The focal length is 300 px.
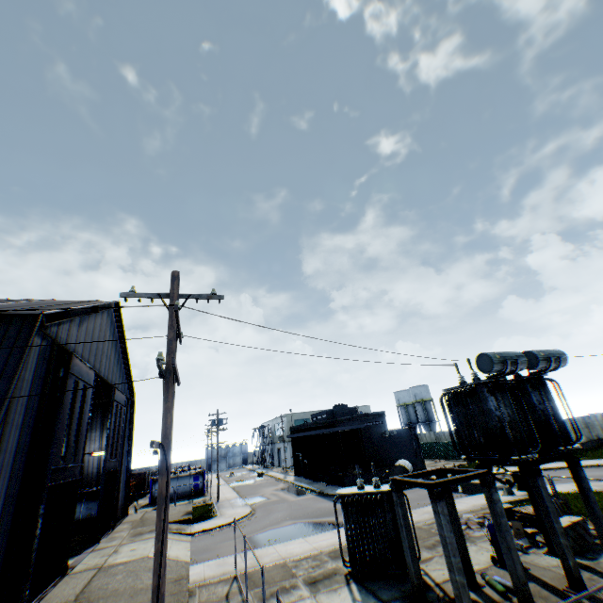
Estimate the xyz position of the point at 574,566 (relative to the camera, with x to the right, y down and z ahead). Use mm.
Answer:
(8722, 8481, 9641)

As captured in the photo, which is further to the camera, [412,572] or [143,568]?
[143,568]

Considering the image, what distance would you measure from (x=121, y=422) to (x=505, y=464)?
2876 cm

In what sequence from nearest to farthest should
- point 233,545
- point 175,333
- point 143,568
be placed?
point 175,333
point 143,568
point 233,545

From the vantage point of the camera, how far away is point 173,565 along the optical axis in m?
15.7

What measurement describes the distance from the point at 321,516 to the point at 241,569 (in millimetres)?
9854

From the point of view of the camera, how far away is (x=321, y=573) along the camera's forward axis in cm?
1305

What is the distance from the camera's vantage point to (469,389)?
492 inches

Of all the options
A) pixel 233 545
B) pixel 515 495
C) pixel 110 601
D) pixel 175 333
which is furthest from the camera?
pixel 515 495

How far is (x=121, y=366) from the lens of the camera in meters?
27.2

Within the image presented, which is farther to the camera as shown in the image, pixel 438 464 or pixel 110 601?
pixel 438 464

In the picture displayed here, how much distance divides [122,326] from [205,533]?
58.3ft

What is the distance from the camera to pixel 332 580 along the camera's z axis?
1226 cm

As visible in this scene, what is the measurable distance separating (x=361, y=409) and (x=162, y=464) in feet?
216

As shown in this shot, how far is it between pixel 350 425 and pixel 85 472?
91.1ft

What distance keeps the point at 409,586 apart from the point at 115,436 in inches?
943

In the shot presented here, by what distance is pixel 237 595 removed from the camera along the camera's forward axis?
12.1m

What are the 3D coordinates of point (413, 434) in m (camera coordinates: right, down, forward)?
(14.19, 16.94, 38.31)

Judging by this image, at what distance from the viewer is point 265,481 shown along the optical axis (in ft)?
153

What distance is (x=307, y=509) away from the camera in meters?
25.7

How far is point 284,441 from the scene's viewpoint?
5684 cm

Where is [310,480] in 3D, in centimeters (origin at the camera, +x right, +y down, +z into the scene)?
(121, 2415, 4078)

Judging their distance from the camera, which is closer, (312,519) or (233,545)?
(233,545)
